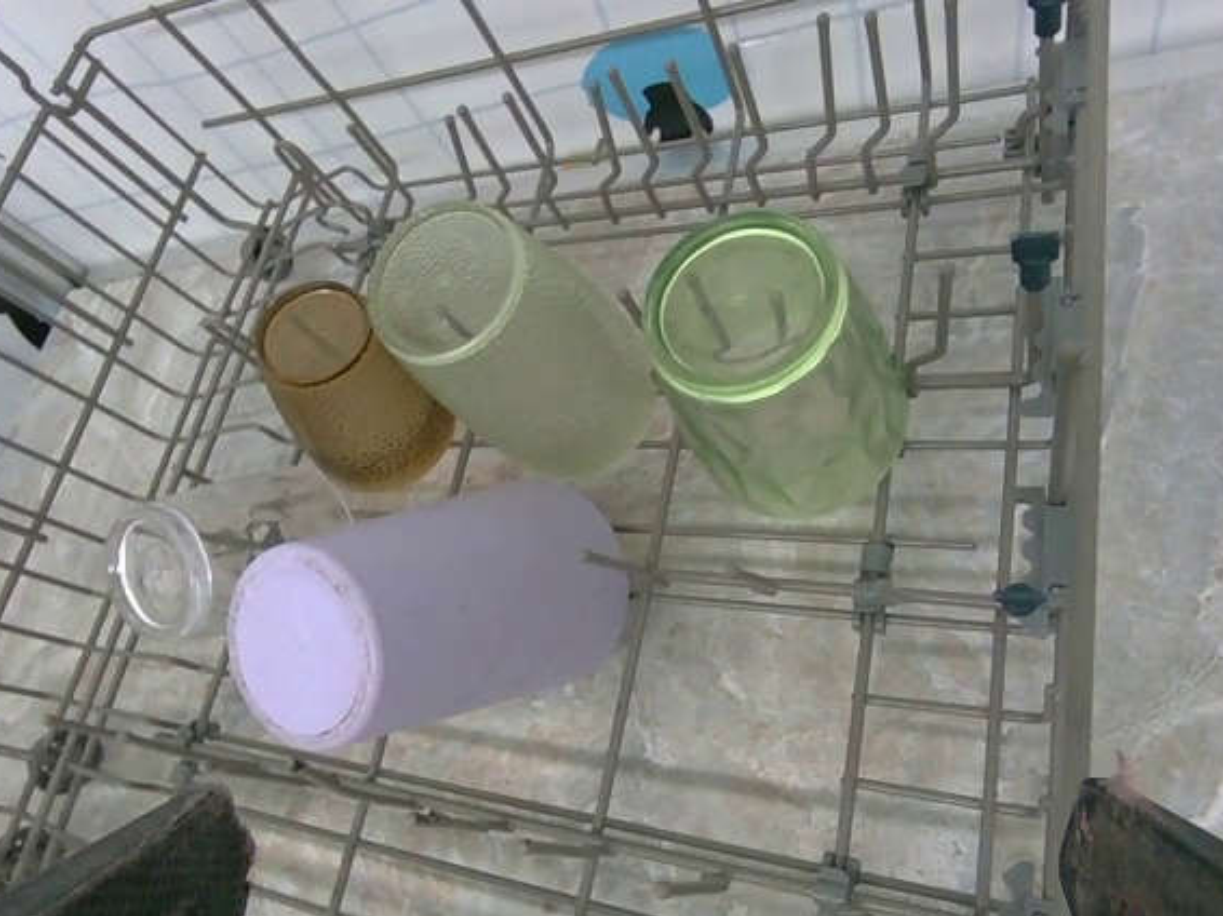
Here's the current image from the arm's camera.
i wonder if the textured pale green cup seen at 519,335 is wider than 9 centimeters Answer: No
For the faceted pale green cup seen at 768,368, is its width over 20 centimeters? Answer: No
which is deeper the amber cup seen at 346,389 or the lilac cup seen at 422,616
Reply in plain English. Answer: Farther: the amber cup
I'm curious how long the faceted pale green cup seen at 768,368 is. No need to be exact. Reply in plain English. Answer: About 11 centimeters, I think.
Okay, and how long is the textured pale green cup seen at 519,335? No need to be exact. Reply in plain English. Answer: I'd put the textured pale green cup seen at 519,335 at 13 centimeters.
